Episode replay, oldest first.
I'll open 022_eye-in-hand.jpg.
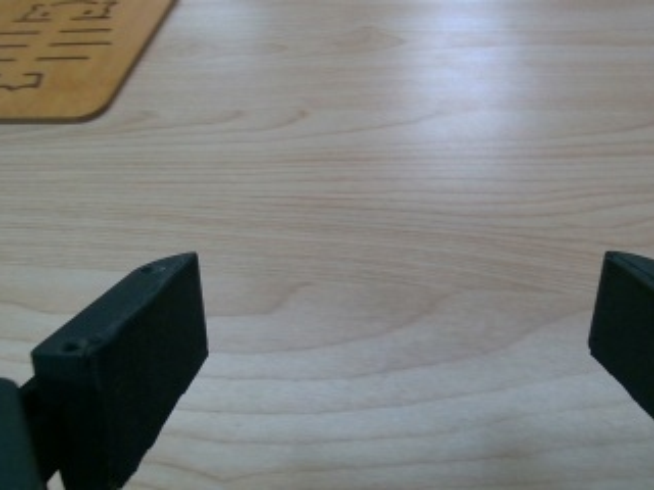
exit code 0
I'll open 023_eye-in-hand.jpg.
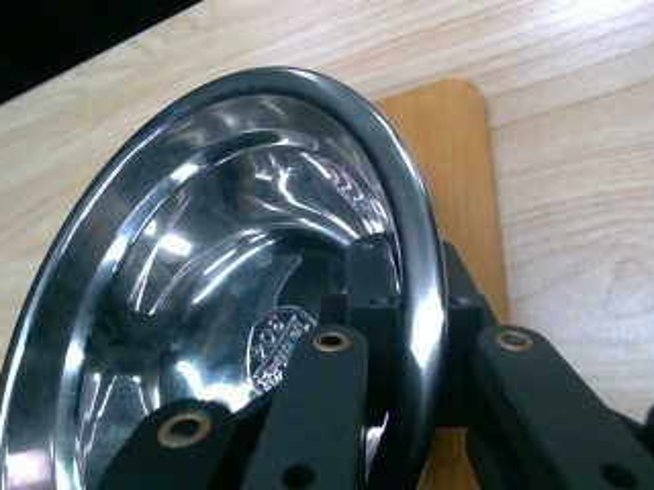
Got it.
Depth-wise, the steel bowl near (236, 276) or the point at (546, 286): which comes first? The point at (546, 286)
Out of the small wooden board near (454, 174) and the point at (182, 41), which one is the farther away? The point at (182, 41)
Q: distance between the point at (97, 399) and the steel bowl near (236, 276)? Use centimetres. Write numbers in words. Six centimetres
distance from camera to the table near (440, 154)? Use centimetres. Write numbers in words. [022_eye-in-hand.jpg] Nineteen centimetres
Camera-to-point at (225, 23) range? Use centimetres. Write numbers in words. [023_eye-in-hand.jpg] Twenty-four centimetres
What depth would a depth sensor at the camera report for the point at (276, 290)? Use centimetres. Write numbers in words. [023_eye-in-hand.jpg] Fourteen centimetres
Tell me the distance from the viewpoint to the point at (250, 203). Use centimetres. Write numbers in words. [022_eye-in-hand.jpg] Nineteen centimetres
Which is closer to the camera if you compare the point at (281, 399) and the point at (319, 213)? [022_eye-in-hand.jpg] The point at (281, 399)
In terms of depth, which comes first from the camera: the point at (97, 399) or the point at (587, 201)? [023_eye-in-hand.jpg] The point at (587, 201)
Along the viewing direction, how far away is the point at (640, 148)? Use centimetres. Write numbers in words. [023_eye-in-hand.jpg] Eleven centimetres
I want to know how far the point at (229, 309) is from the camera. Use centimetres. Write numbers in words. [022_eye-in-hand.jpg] Sixteen centimetres
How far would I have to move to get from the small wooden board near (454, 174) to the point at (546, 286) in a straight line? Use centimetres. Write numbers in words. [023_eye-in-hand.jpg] Four centimetres
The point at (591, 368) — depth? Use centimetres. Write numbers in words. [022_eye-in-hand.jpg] Thirteen centimetres
